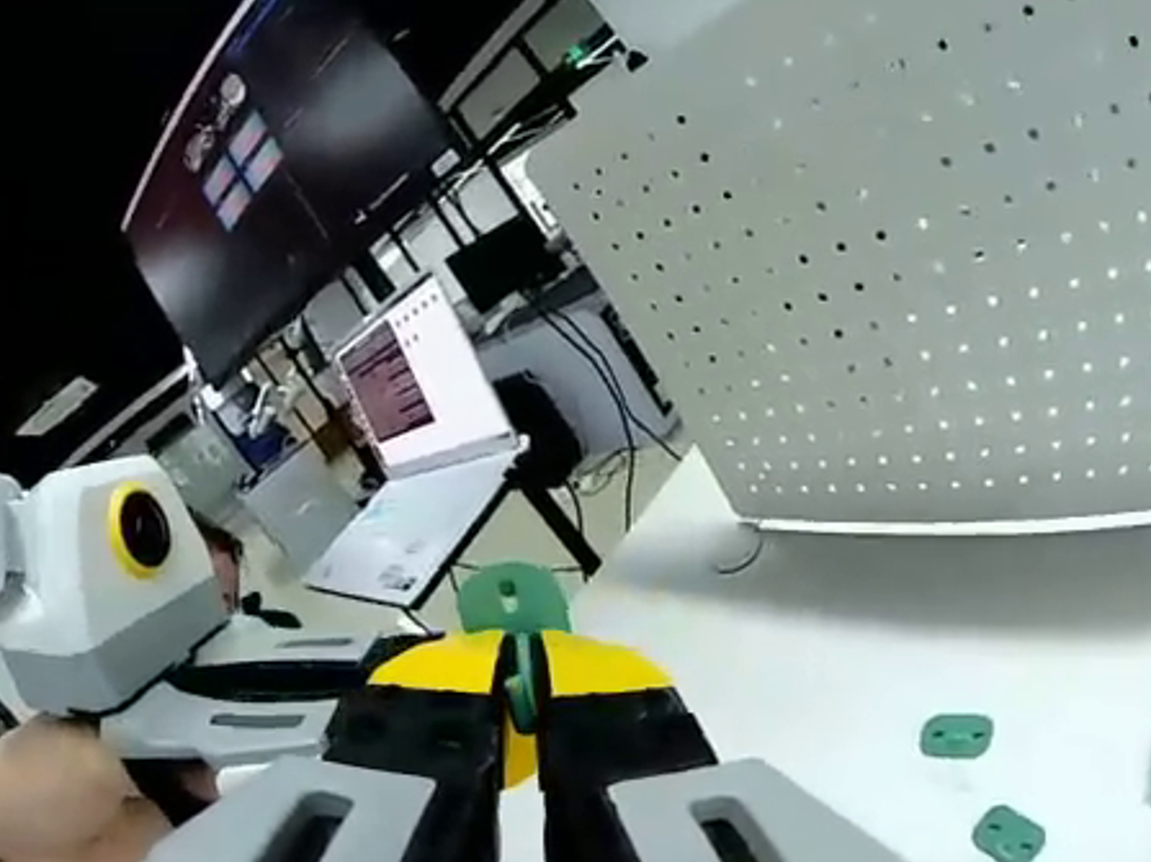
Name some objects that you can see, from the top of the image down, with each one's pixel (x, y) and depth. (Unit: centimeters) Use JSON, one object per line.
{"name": "small black monitor", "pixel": [511, 258], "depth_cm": 300.0}
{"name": "white laptop", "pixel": [441, 436], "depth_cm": 75.6}

